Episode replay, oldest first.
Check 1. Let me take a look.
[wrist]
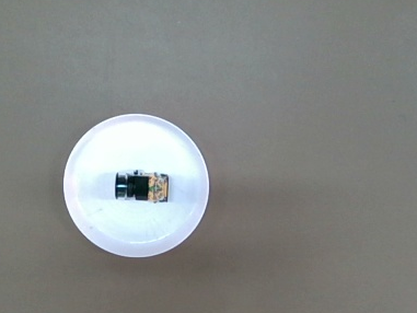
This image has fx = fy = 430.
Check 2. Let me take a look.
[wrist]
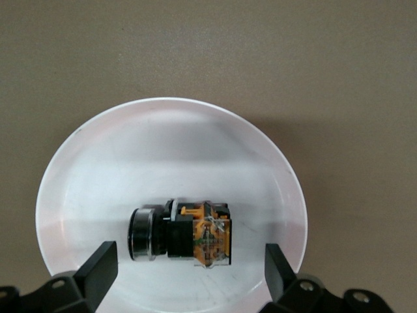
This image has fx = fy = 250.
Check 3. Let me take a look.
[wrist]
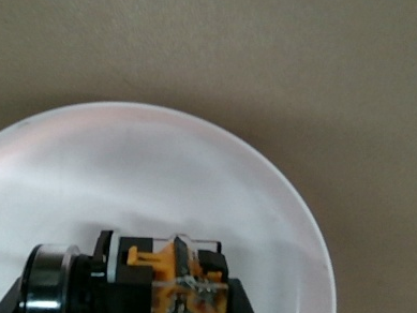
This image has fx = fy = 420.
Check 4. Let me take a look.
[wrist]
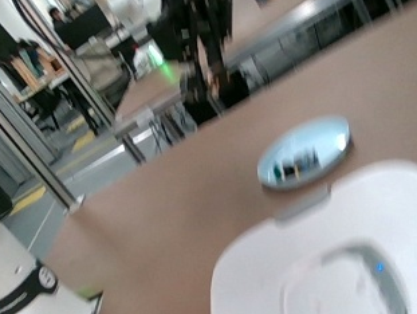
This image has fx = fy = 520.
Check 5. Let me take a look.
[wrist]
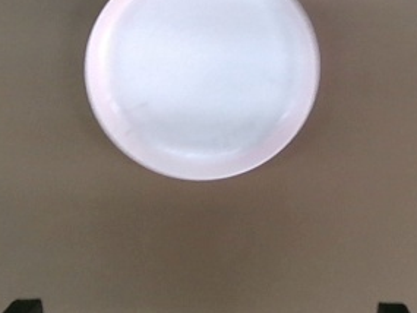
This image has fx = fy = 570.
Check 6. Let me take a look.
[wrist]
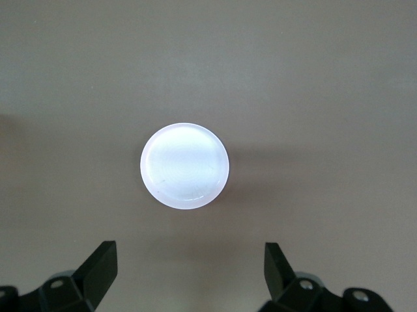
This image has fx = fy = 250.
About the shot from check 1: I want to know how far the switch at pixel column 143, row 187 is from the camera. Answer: Somewhere near 52.0 cm.
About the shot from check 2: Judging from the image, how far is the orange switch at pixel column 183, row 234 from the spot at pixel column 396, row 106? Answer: approx 16.7 cm
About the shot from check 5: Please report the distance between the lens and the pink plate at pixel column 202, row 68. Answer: Approximately 46.7 cm.
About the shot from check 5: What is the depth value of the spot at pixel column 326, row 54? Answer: The camera is 46.6 cm from the spot at pixel column 326, row 54.
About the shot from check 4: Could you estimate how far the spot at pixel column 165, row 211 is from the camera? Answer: Somewhere near 114.2 cm.
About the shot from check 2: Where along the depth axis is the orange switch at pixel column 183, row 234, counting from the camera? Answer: 16.0 cm, roughly.
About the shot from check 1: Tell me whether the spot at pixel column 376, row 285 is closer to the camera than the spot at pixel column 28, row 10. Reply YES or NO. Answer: NO
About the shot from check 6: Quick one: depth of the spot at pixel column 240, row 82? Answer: Roughly 51.3 cm from the viewpoint.
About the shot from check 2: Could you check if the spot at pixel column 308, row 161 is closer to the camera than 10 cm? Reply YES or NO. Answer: NO
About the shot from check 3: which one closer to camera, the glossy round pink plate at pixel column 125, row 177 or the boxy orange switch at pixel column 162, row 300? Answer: It's the boxy orange switch.
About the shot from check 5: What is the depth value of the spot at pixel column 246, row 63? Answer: Roughly 46.6 cm.
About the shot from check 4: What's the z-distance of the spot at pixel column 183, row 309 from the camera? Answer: Estimated at 79.3 cm.
